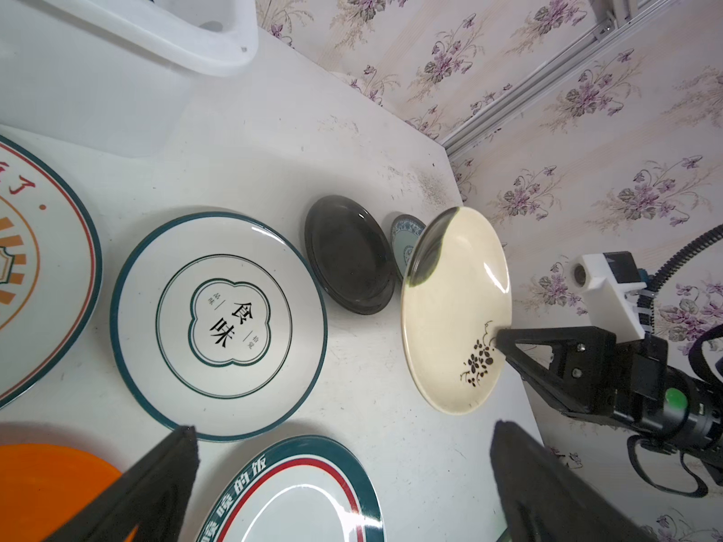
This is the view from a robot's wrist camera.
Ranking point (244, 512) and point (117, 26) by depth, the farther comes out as point (244, 512).
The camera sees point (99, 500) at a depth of six centimetres.
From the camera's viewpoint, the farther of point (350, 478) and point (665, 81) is point (665, 81).
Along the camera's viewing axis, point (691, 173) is fifty-six centimetres out.
